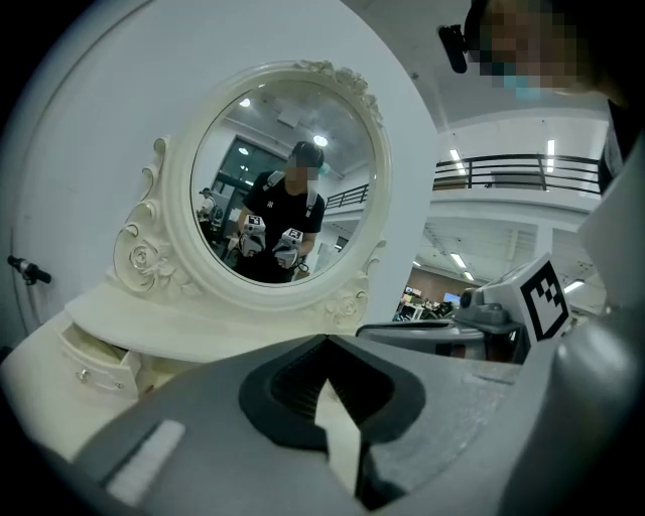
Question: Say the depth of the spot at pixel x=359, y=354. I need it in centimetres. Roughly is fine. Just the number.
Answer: 8

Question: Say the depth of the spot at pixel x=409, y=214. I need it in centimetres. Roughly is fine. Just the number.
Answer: 57

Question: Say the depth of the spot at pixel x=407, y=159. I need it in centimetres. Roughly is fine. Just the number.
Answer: 49

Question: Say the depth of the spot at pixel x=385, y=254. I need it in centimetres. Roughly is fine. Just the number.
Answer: 52

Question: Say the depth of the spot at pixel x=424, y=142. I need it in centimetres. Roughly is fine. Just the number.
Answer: 56

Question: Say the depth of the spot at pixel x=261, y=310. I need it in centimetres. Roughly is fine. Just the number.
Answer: 32

